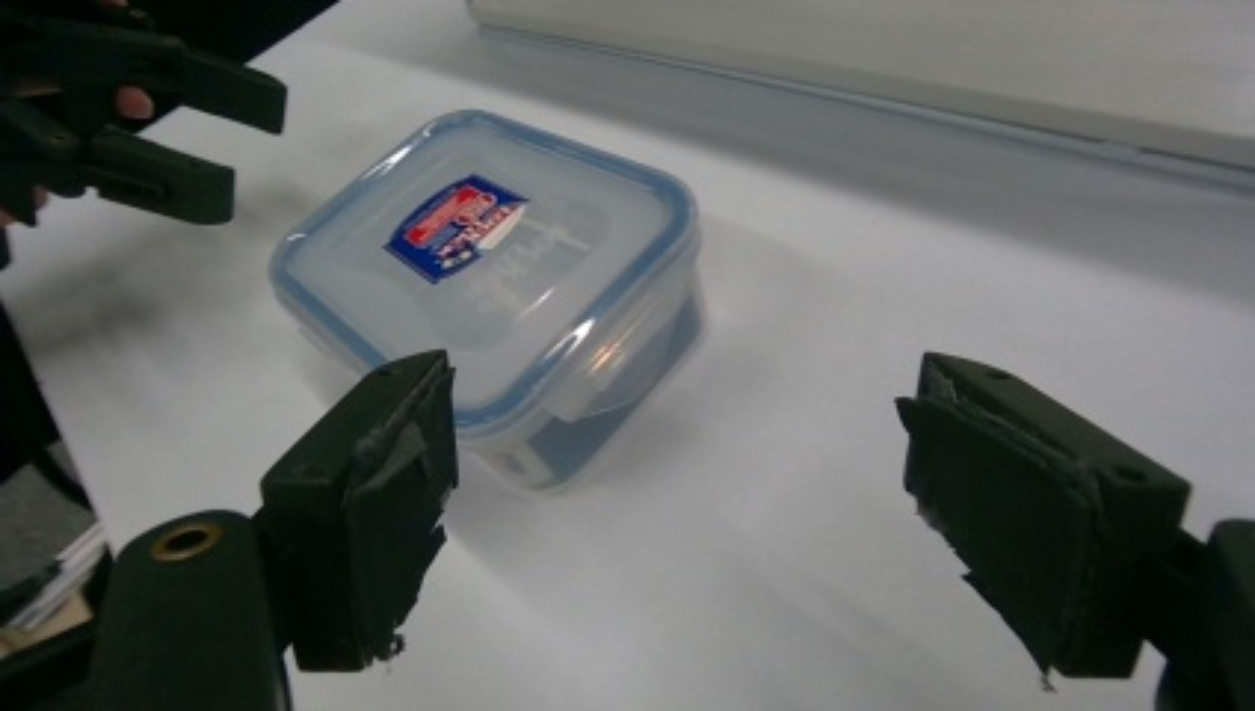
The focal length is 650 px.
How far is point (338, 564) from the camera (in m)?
0.065
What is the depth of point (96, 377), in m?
0.280
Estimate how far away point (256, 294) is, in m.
0.285
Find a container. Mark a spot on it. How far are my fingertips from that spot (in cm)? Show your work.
Where the fingertips would meet: at (677, 392), depth ≈ 11.2 cm
Container: at (489, 282), depth ≈ 16.8 cm
Forward = object depth - fingertip depth = 16.8 - 11.2 = 5.6 cm
Right of the fingertips ≈ -4.4 cm
Down from the fingertips ≈ -2.5 cm
Straight-line distance = sqrt(forward^2 + right^2 + down^2) = sqrt(5.6^2 + (-4.4)^2 + (-2.5)^2) = 7.5 cm
